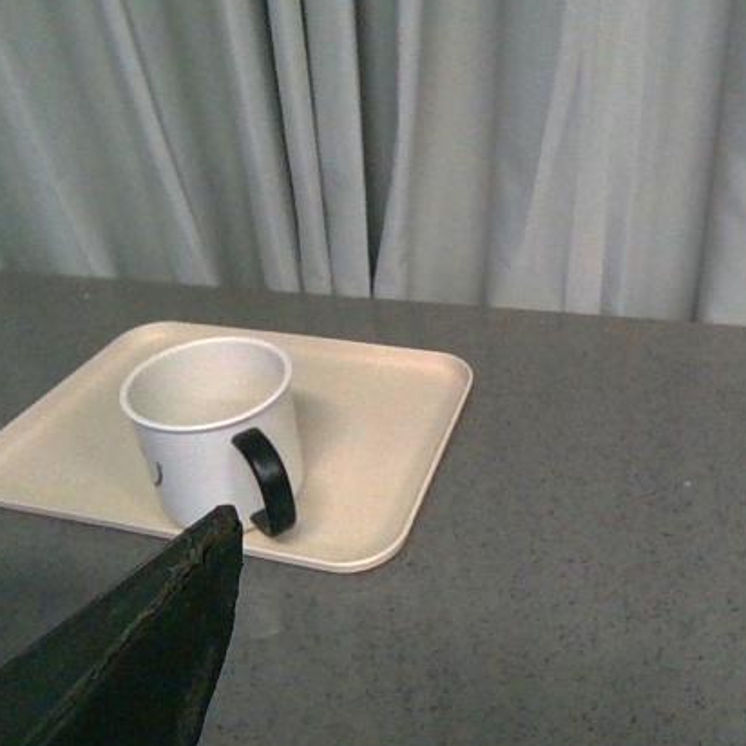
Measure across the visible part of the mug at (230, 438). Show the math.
True size ≈ 8.5 cm
Endpoints: (142, 449), (297, 430)
Apparent size = sqrt((297 - 142)^2 + (449 - 430)^2) = 156 px
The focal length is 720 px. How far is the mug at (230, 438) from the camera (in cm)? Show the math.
Depth = focal length * true size / apparent size = 720 * 8.5 / 156 = 39.2 cm
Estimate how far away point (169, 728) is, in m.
0.080
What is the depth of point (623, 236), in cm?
61.8
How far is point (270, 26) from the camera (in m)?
0.579
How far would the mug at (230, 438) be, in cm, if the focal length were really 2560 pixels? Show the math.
Depth = focal length * true size / apparent size = 2560 * 8.5 / 156 = 139.5 cm
